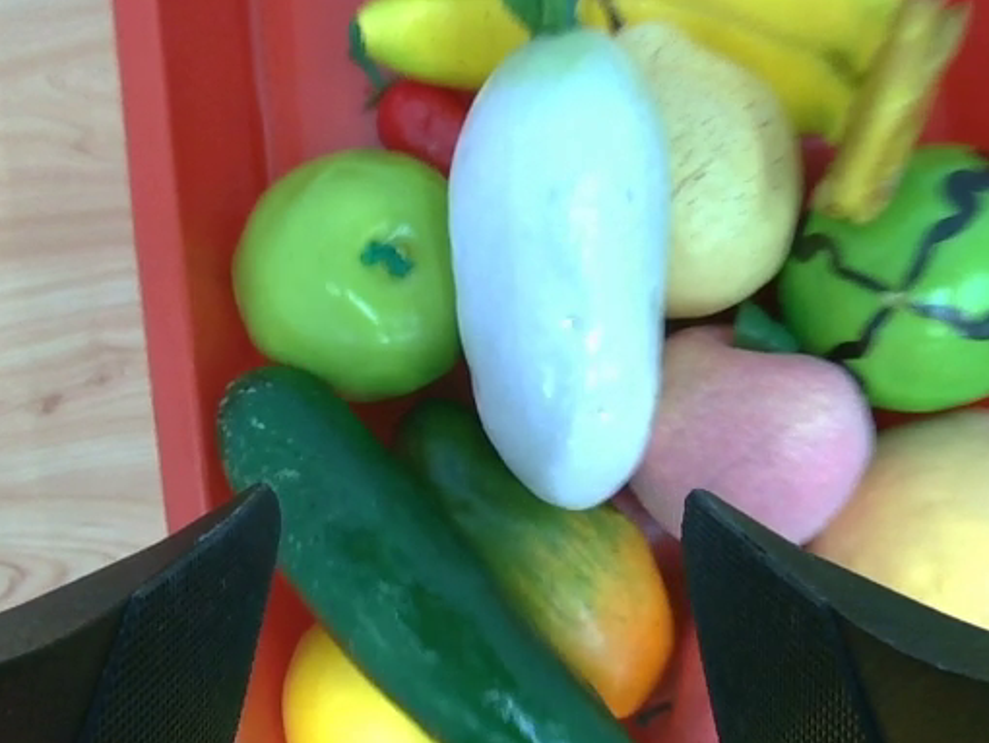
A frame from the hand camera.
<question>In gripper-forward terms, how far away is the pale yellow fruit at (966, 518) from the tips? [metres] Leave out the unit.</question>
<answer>0.034</answer>
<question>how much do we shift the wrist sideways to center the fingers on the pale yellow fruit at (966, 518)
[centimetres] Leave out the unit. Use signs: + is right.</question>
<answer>13.9</answer>
